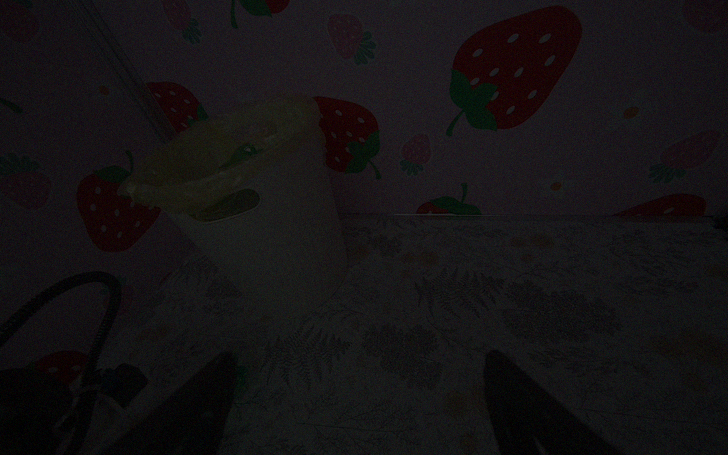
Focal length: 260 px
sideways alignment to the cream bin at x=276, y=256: Left 12.1 centimetres
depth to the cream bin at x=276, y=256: 38.0 centimetres
